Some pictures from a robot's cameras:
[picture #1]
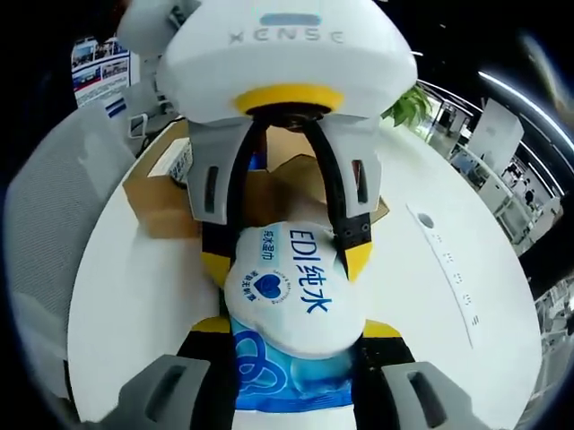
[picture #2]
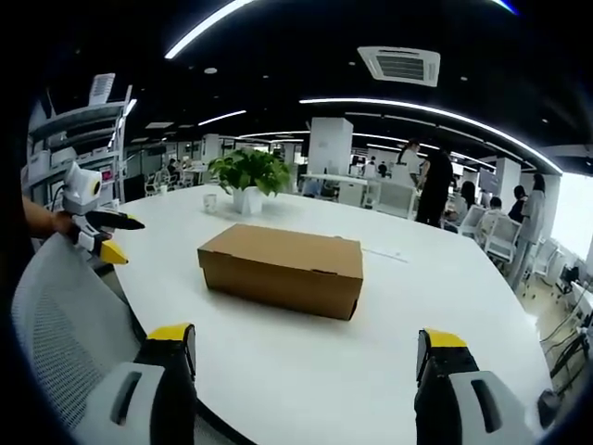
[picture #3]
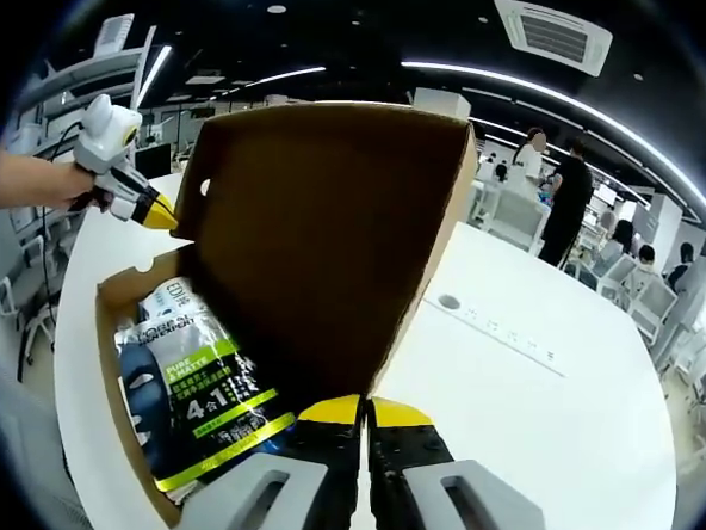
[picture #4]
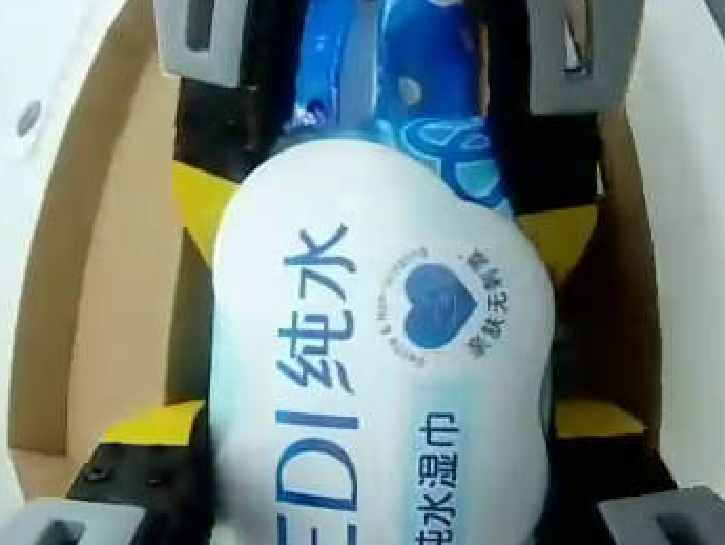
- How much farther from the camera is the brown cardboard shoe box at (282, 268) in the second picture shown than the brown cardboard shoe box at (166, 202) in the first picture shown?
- 14.7 cm
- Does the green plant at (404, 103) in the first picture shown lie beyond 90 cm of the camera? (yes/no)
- no
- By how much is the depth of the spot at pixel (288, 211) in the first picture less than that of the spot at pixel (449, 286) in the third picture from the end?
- 21.0 cm
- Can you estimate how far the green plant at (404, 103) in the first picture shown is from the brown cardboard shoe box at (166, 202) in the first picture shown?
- about 62.6 cm
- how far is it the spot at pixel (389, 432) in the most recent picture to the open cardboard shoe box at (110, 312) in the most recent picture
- about 21.4 cm
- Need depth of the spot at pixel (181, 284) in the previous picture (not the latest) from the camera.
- about 25.2 cm
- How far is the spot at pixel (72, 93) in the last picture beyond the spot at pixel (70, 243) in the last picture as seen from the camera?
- about 7.6 cm
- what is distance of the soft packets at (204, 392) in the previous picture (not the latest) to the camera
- about 14.3 cm
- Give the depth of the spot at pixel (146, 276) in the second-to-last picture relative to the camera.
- about 23.8 cm
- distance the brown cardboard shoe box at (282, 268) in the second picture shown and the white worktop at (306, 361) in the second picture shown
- about 14.6 cm
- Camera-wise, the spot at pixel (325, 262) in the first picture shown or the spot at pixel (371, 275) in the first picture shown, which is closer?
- the spot at pixel (325, 262) in the first picture shown
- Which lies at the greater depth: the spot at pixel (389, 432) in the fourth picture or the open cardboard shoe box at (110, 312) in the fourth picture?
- the open cardboard shoe box at (110, 312) in the fourth picture
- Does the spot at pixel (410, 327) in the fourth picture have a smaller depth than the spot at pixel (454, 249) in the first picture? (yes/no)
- yes
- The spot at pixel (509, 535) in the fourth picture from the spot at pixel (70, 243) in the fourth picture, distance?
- about 27.9 cm
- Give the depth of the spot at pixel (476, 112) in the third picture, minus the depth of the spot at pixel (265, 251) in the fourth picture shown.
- 479.2 cm
